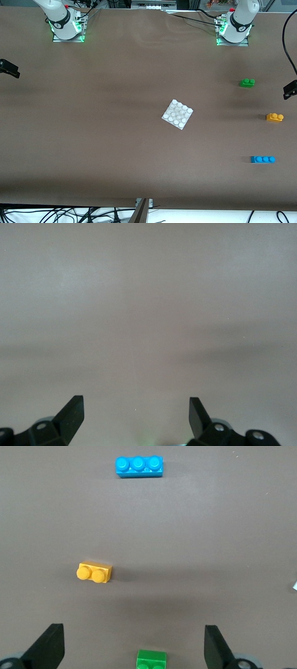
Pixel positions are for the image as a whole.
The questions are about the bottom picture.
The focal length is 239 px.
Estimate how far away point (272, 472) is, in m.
0.503
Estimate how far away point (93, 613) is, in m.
0.539
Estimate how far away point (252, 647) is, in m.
0.532
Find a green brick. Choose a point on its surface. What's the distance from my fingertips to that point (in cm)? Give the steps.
Where the fingertips would meet: at (135, 630), depth ≈ 16.4 cm
Green brick: at (151, 663), depth ≈ 49.9 cm
Ahead = object depth - fingertip depth = 49.9 - 16.4 = 33.5 cm
Right of the fingertips ≈ 1.3 cm
Down from the fingertips ≈ 19.6 cm
Total distance = sqrt(ahead^2 + right^2 + down^2) = sqrt(33.5^2 + 1.3^2 + 19.6^2) = 38.8 cm
